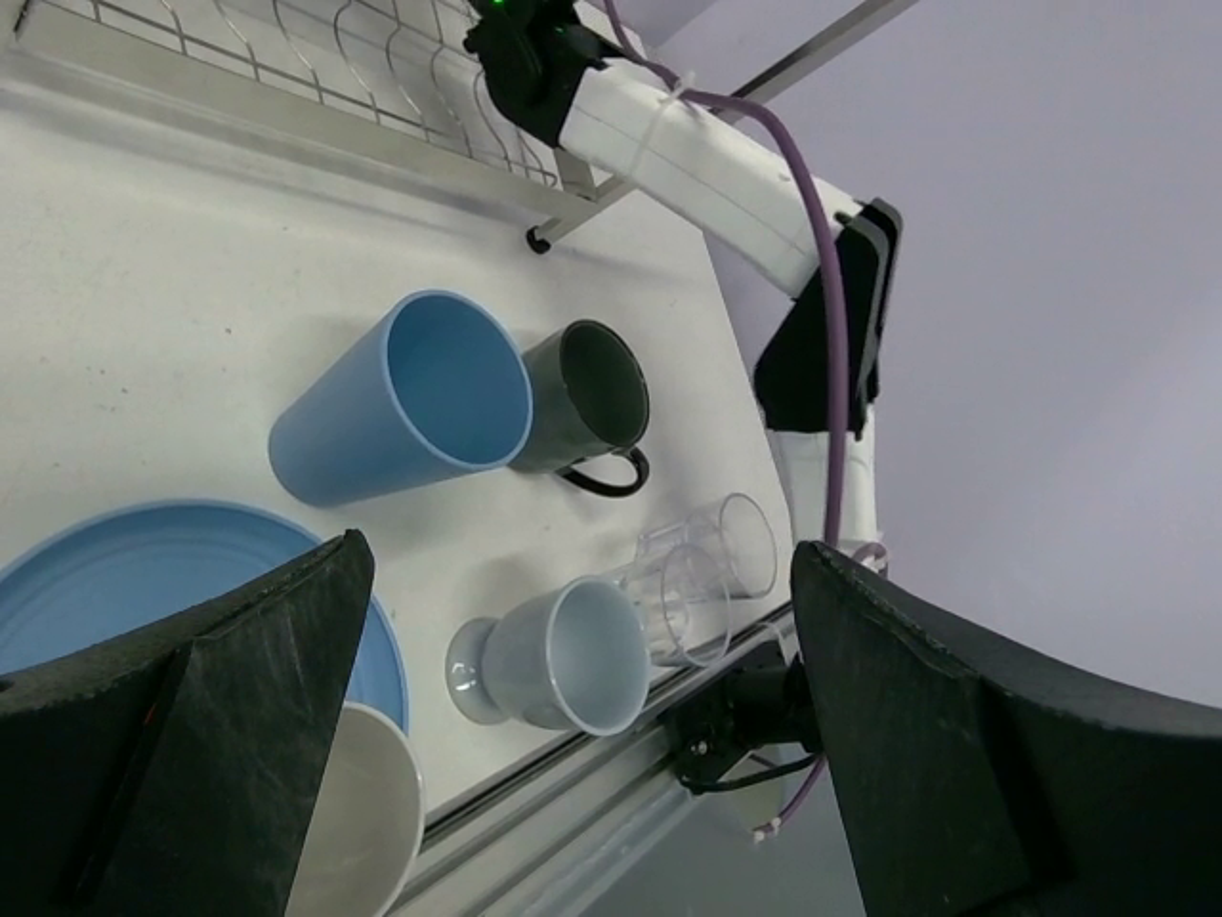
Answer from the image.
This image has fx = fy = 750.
(1) Which of the image's two halves, left or right, should you print if you want the blue tumbler at column 426, row 402 out of the print?
Solution: Right
(2) Is a leftward sweep from the image centre the one that risks meeting the blue tumbler at column 426, row 402?
Solution: Yes
